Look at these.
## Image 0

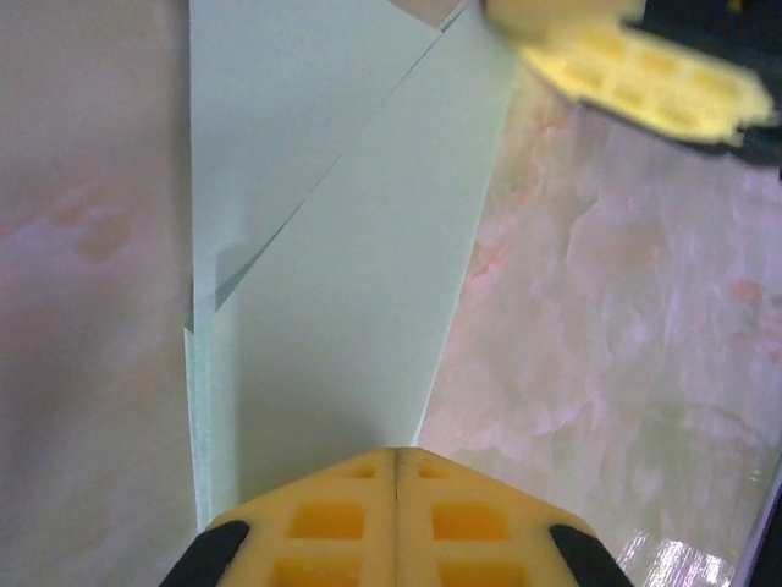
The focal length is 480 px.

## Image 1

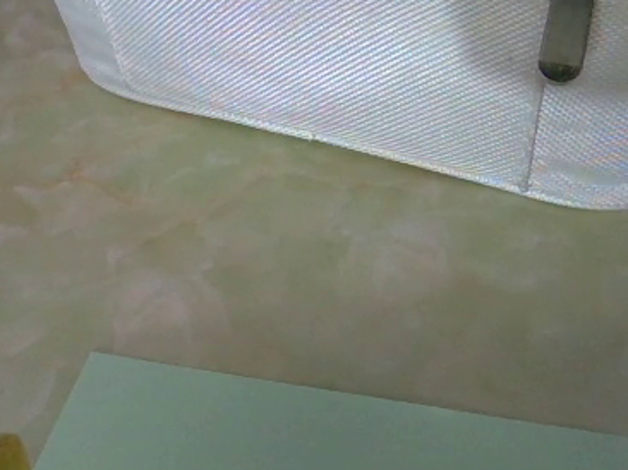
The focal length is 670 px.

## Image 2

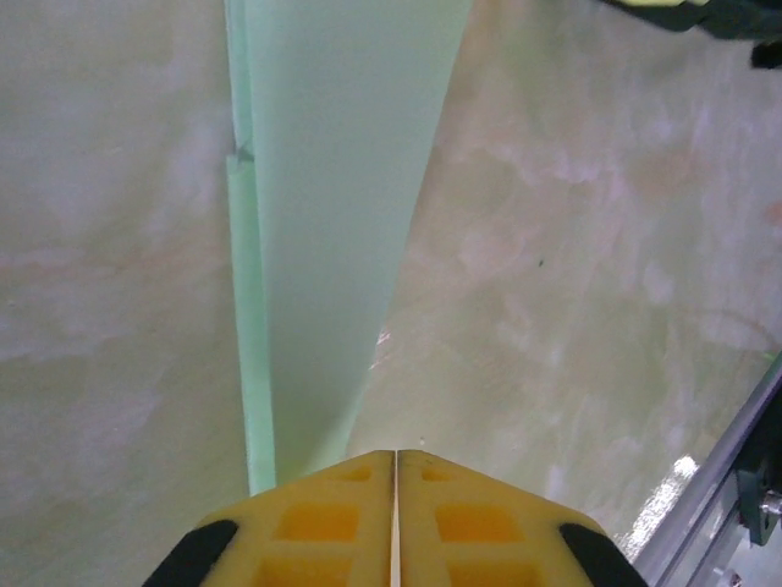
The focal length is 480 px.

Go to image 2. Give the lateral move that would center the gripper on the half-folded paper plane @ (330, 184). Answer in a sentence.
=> Centering the tool tip on the half-folded paper plane @ (330, 184) calls for a sideways translation of 1.3 cm to the left.
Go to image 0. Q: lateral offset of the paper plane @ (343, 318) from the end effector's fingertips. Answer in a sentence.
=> Measured left/right from the fingertips, the paper plane @ (343, 318) sits 1.0 cm to the left.
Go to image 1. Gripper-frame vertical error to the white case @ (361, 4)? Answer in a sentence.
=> The up/down offset of the white case @ (361, 4) from the tool axis, in the gripper's frame, is 4.2 cm up.
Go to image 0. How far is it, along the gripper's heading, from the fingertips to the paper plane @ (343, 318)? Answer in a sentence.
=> Counting only the direction the gripper points, the paper plane @ (343, 318) is ahead of the jaw tips by 0.7 cm.
